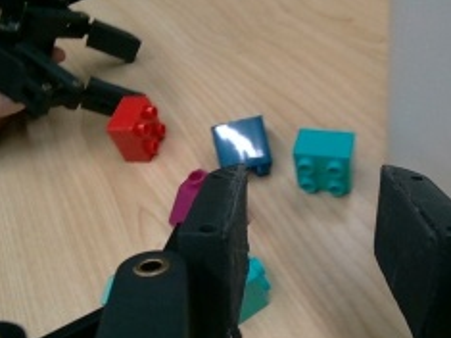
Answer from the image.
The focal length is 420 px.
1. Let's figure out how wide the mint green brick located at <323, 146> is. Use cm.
3.0cm
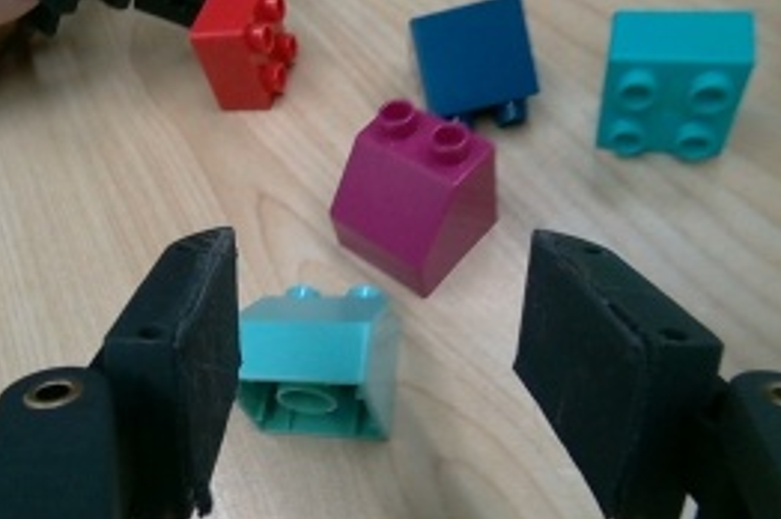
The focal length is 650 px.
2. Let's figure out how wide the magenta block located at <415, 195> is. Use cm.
3.9cm
